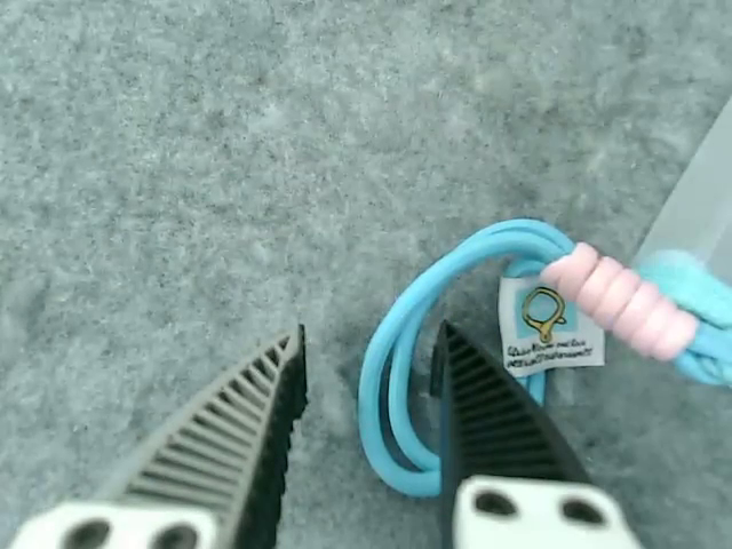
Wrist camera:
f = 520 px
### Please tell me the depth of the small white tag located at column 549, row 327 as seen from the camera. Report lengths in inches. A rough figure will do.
6 in from the camera.

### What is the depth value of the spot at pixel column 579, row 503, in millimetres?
Close to 76 mm.

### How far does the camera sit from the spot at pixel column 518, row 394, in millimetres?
It's 103 mm away.

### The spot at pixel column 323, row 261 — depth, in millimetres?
Close to 146 mm.

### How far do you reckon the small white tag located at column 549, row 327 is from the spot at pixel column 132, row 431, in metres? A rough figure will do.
About 0.12 m.

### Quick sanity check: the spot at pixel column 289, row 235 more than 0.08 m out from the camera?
yes

